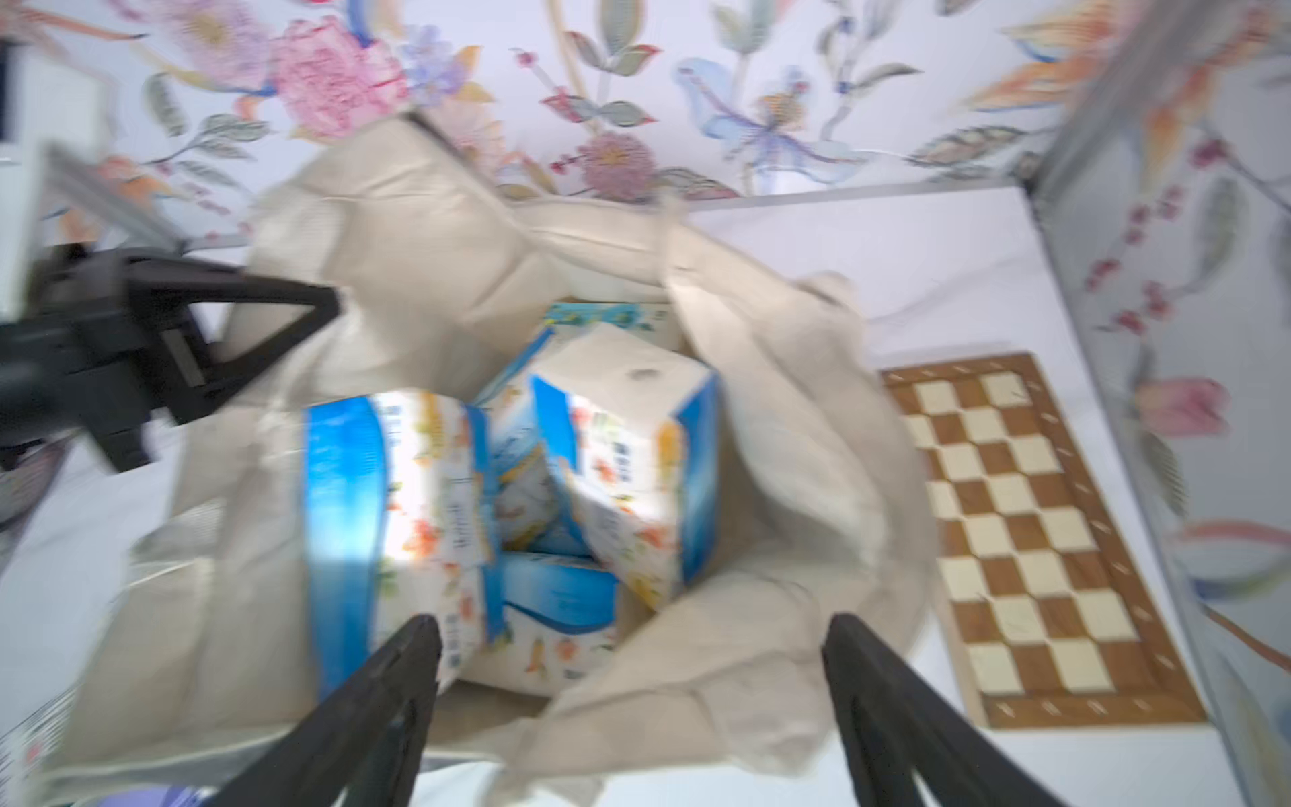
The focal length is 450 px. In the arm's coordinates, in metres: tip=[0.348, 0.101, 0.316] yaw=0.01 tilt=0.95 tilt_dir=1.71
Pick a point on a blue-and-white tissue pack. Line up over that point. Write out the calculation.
Blue-and-white tissue pack: at (625, 399)
Going straight down, the gripper lands at: (696, 640)
Gap right in the picture ~ -0.020 m
Gap up in the picture ~ 0.097 m
Picture right, in the arm's axes = (cos(yaw), sin(yaw)) = (cos(0.01), sin(0.01)) = (1.000, 0.010)
Picture up, in the arm's axes = (-sin(yaw), cos(yaw)) = (-0.010, 1.000)
Move = gap right * picture right + gap up * picture up = -0.020 * (1.000, 0.010) + 0.097 * (-0.010, 1.000) = (-0.021, 0.097) m
New position = tip + move = (0.348, 0.101) + (-0.021, 0.097) = (0.327, 0.198) m
Length of the move = sqrt((-0.021)**2 + 0.097**2) = 0.099 m
Already lined up (within 0.02 m)? 0.099 >= 0.02, so no
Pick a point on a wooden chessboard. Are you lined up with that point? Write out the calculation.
Wooden chessboard: at (1064, 654)
Going straight down, the gripper lands at: (696, 640)
Gap right in the picture ~ 0.239 m
Gap up in the picture ~ -0.005 m
Picture right, in the arm's axes = (cos(yaw), sin(yaw)) = (cos(0.01), sin(0.01)) = (1.000, 0.010)
Picture up, in the arm's axes = (-sin(yaw), cos(yaw)) = (-0.010, 1.000)
Move = gap right * picture right + gap up * picture up = 0.239 * (1.000, 0.010) + (-0.005) * (-0.010, 1.000) = (0.239, -0.003) m
New position = tip + move = (0.348, 0.101) + (0.239, -0.003) = (0.587, 0.098) m
Length of the move = sqrt(0.239**2 + (-0.003)**2) = 0.239 m
Lined up (within 0.02 m)? 0.239 >= 0.02, so no
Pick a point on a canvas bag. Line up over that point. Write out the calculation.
Canvas bag: at (450, 267)
Going straight down, the gripper lands at: (696, 640)
Gap right in the picture ~ -0.137 m
Gap up in the picture ~ 0.197 m
Picture right, in the arm's axes = (cos(yaw), sin(yaw)) = (cos(0.01), sin(0.01)) = (1.000, 0.010)
Picture up, in the arm's axes = (-sin(yaw), cos(yaw)) = (-0.010, 1.000)
Move = gap right * picture right + gap up * picture up = -0.137 * (1.000, 0.010) + 0.197 * (-0.010, 1.000) = (-0.139, 0.196) m
New position = tip + move = (0.348, 0.101) + (-0.139, 0.196) = (0.209, 0.297) m
Length of the move = sqrt((-0.139)**2 + 0.196**2) = 0.240 m
Already lined up (within 0.02 m)? 0.240 >= 0.02, so no
